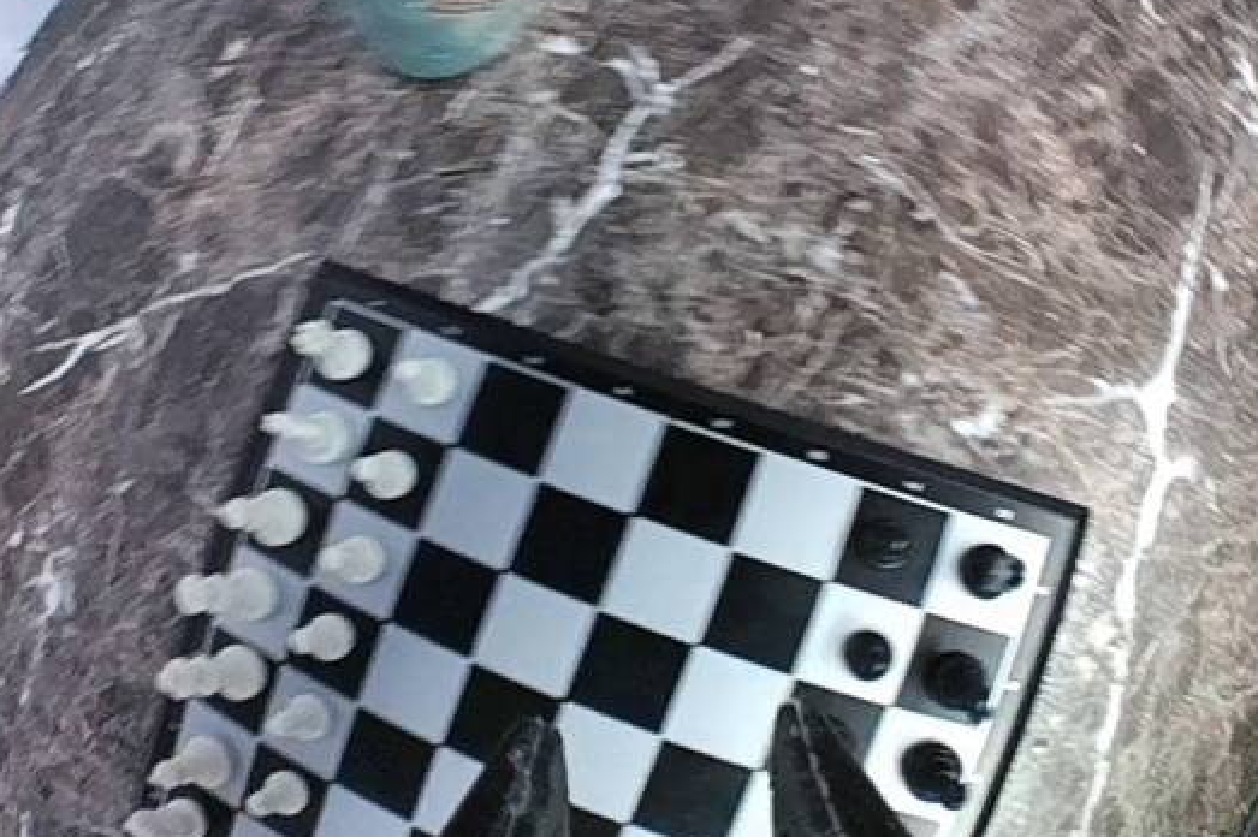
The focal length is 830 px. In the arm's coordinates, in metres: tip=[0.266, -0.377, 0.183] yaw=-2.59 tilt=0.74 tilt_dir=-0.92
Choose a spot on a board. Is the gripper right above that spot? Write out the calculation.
Board: at (631, 551)
Spot straight below the gripper: (712, 645)
Gap right in the image ≈ -0.024 m
Gap up in the image ≈ 0.030 m
Image right, in the arm's axes = (cos(yaw), sin(yaw)) = (cos(-2.59), sin(-2.59)) = (-0.852, -0.524)
Image up, in the arm's axes = (-sin(yaw), cos(yaw)) = (0.524, -0.852)
Move = gap right · image right + gap up · image up = -0.024 · (-0.852, -0.524) + 0.030 · (0.524, -0.852) = (0.036, -0.013) m
Target = tip + move = (0.266, -0.377) + (0.036, -0.013) = (0.302, -0.390) m
Length of the move = √(0.036² + (-0.013)²) = 0.038 m
Lined up (within 0.02 m)? 0.038 ≥ 0.02, so no
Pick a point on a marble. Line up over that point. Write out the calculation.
Marble: at (977, 135)
Spot straight below the gripper: (712, 645)
Gap right in the image ≈ 0.108 m
Gap up in the image ≈ 0.177 m
Image right, in the arm's axes = (cos(yaw), sin(yaw)) = (cos(-2.59), sin(-2.59)) = (-0.852, -0.524)
Image up, in the arm's axes = (-sin(yaw), cos(yaw)) = (0.524, -0.852)
Move = gap right · image right + gap up · image up = 0.108 · (-0.852, -0.524) + 0.177 · (0.524, -0.852) = (0.001, -0.207) m
Target = tip + move = (0.266, -0.377) + (0.001, -0.207) = (0.267, -0.584) m
Length of the move = √(0.001² + (-0.207)²) = 0.207 m
Lined up already (within 0.02 m)? 0.207 ≥ 0.02, so no
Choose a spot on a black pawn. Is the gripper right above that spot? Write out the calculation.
Black pawn: at (929, 766)
Spot straight below the gripper: (712, 645)
Gap right in the image ≈ 0.066 m
Gap up in the image ≈ -0.042 m
Image right, in the arm's axes = (cos(yaw), sin(yaw)) = (cos(-2.59), sin(-2.59)) = (-0.852, -0.524)
Image up, in the arm's axes = (-sin(yaw), cos(yaw)) = (0.524, -0.852)
Move = gap right · image right + gap up · image up = 0.066 · (-0.852, -0.524) + (-0.042) · (0.524, -0.852) = (-0.078, 0.001) m
Target = tip + move = (0.266, -0.377) + (-0.078, 0.001) = (0.188, -0.376) m
Length of the move = √((-0.078)² + 0.001²) = 0.078 m
Lined up (within 0.02 m)? 0.078 ≥ 0.02, so no
